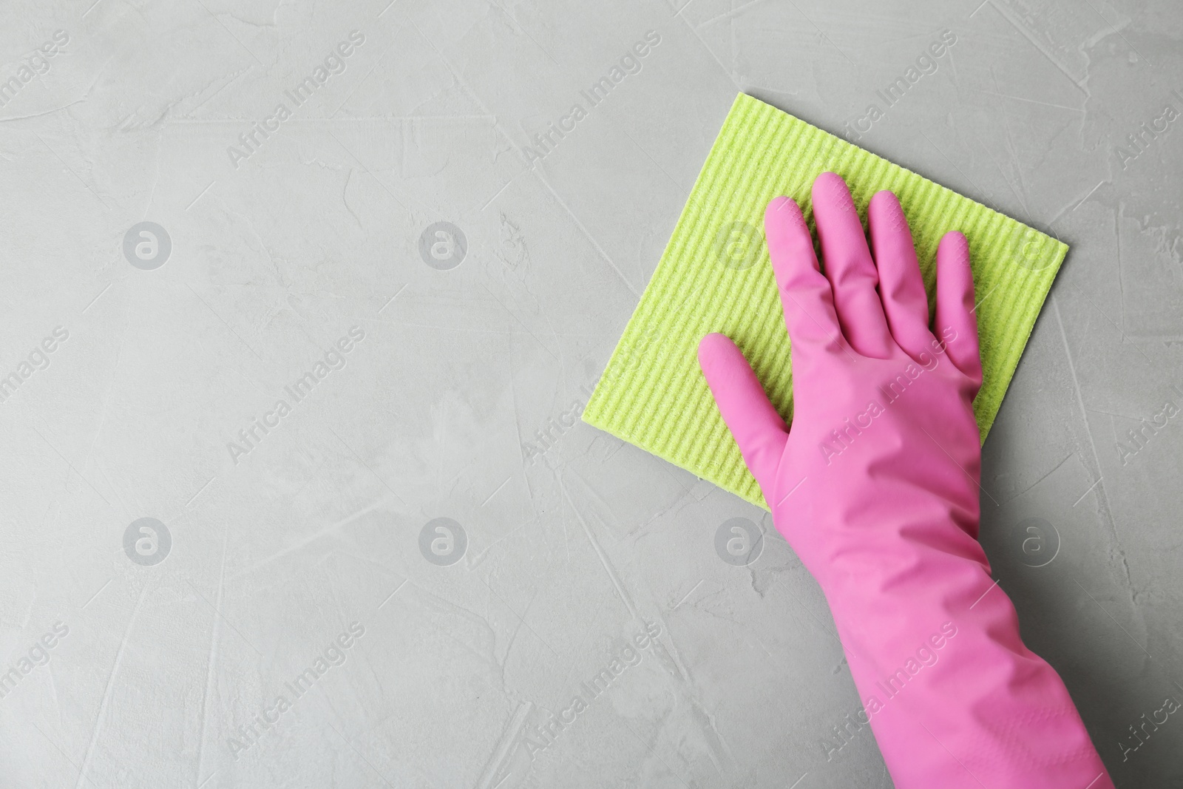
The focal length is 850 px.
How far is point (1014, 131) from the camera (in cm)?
41.4
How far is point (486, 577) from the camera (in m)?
0.41
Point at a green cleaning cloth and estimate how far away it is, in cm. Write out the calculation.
Pixel: (750, 296)
Endpoints: (583, 413), (1009, 218)
Apparent span = sqrt((1009 - 583)^2 + (413 - 218)^2) = 469 px
Physical span: about 22.5 cm
Distance from the camera = focal length * physical span / apparent span = 850 * 22.5 / 469 = 40.8 cm
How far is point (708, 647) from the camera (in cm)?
40.7
